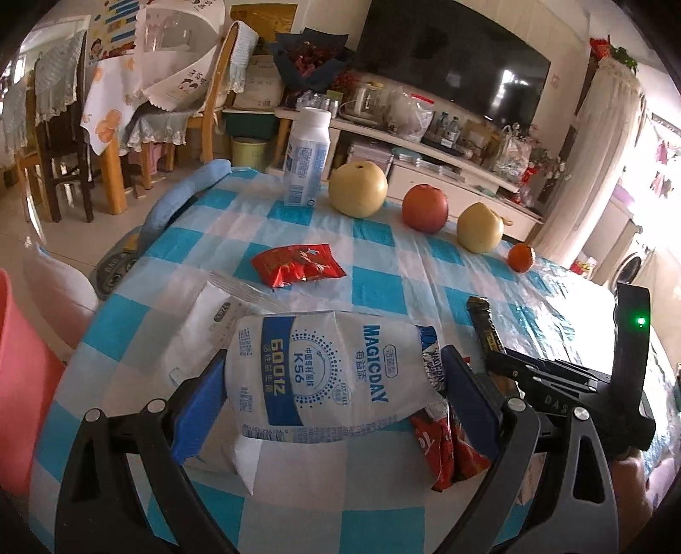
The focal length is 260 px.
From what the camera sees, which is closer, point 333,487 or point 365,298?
point 333,487

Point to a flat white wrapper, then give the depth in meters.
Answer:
(204, 324), 0.162 meters

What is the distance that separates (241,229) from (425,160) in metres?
1.321

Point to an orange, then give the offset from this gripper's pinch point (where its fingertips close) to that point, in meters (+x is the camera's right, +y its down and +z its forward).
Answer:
[522, 258], offset (0.318, -0.069, 0.233)

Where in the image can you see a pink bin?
[21,384]

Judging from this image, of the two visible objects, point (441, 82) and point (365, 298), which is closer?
point (365, 298)

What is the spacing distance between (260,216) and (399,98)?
115.9 centimetres

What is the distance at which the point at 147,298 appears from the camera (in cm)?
17.9

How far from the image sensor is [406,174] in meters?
1.256

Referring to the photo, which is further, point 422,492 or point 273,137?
point 273,137

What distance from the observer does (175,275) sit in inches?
8.08

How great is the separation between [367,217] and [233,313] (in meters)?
0.253

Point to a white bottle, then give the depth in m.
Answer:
(307, 158), 0.299 m

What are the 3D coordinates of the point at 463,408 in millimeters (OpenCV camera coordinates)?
(48, 49, 81)

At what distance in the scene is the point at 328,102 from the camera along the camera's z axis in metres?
1.039

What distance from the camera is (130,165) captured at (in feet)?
3.576

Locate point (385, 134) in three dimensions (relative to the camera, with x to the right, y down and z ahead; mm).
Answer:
(242, -707, 1131)

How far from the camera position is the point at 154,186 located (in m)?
1.157

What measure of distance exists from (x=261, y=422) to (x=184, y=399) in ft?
0.104

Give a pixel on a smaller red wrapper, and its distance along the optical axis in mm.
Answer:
(298, 266), 226 mm

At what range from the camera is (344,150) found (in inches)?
48.52

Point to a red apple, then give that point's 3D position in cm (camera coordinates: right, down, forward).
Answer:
[426, 209], at (13.0, -9.9, 35.2)

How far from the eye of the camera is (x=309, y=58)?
37.14 inches
